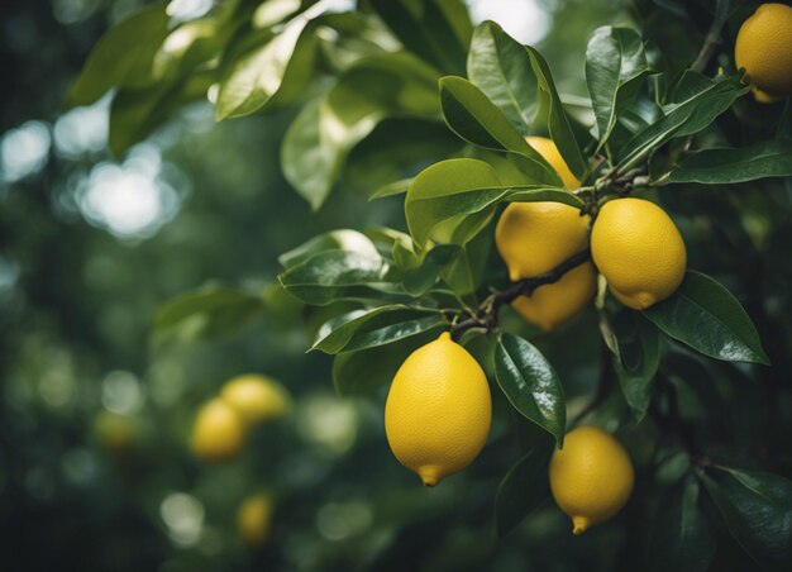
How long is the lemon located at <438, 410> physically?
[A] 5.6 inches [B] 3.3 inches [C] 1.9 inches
[B]
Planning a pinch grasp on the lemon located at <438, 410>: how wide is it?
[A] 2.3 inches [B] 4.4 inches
[A]
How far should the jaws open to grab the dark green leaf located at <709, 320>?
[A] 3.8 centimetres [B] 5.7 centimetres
[A]
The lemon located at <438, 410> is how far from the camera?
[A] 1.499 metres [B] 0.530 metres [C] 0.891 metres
[B]
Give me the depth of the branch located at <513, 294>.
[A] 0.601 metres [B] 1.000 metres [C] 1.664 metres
[A]
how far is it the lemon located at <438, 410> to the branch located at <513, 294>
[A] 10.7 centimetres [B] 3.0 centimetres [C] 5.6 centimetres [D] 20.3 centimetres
[A]
